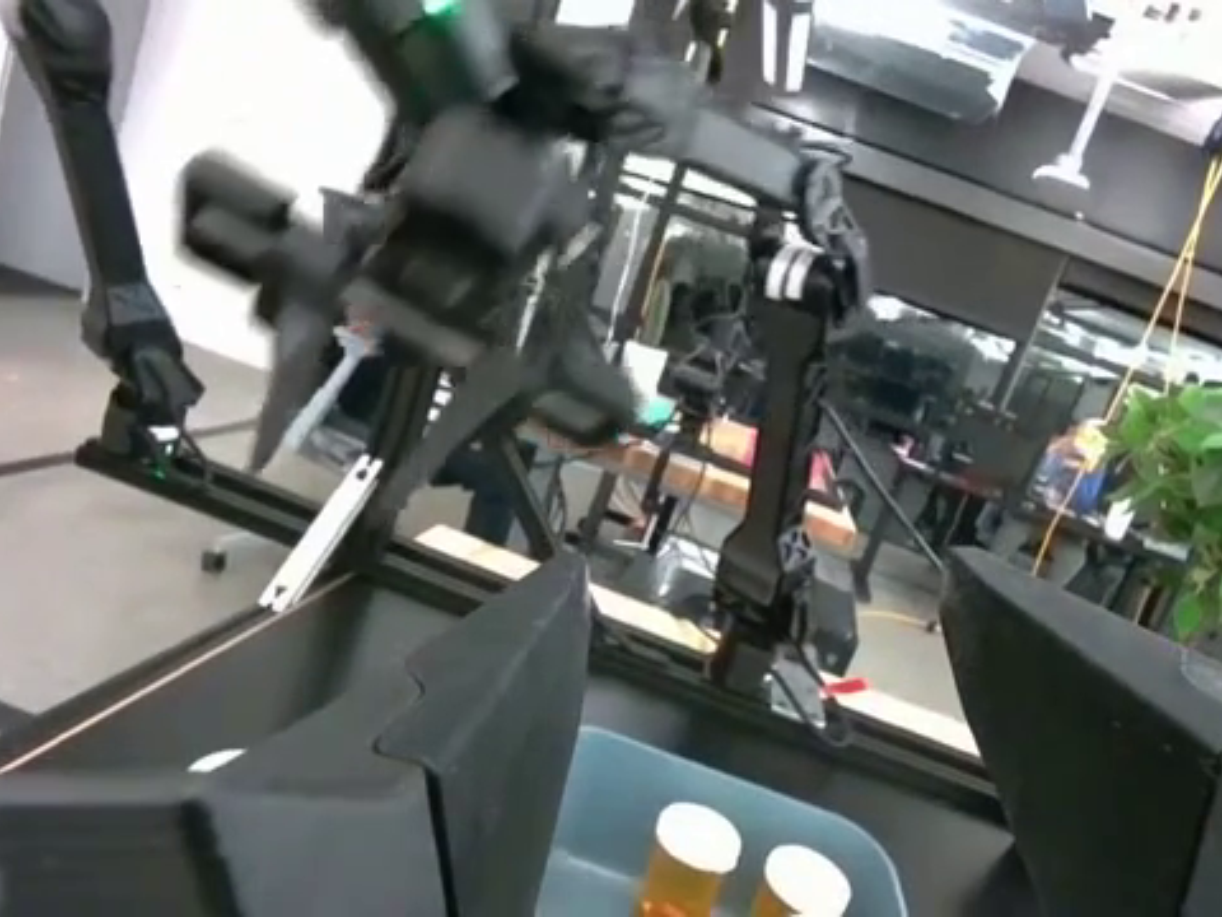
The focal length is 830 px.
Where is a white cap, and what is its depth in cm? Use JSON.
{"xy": [696, 836], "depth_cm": 43.2}
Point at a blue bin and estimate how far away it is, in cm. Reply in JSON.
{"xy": [627, 778], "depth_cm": 47.4}
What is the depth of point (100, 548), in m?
2.230
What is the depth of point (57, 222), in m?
3.901
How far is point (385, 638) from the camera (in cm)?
65.1
